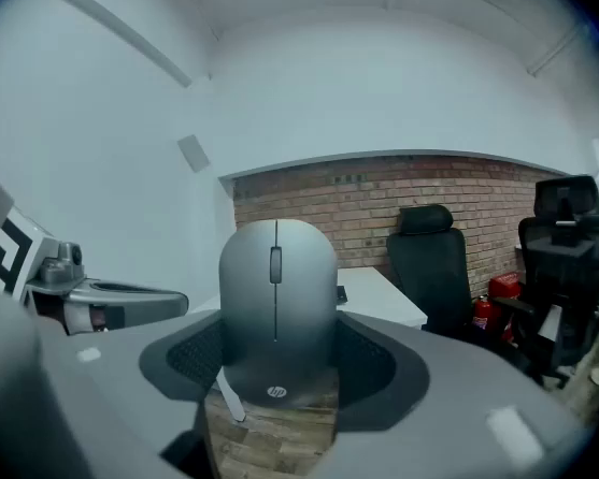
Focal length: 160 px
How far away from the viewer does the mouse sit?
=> around 7.3 cm
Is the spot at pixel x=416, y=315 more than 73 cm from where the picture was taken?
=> nope
